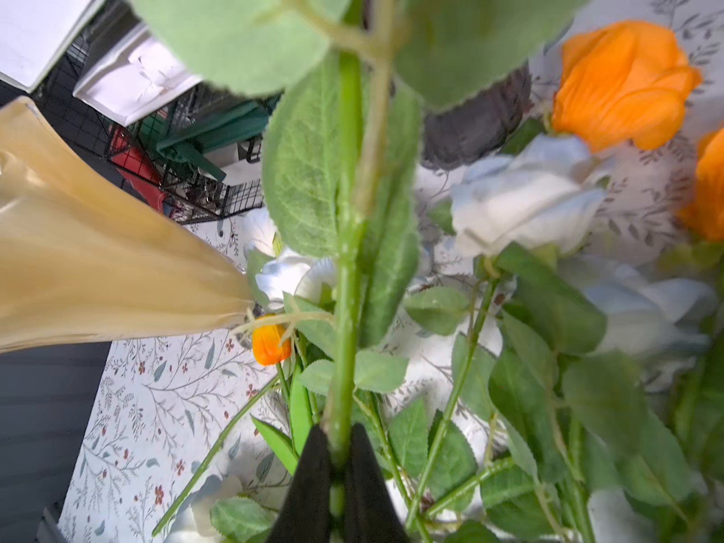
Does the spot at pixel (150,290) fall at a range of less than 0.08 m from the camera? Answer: No
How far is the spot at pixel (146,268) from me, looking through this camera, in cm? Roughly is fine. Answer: Its depth is about 19 cm.
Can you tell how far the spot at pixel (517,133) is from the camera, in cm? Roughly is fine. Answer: 22 cm from the camera.
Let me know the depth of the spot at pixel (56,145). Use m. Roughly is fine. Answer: Approximately 0.16 m.
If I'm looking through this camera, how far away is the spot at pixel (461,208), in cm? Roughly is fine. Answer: 15 cm, roughly.
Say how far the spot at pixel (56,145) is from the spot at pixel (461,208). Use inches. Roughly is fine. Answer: About 9 in apart.
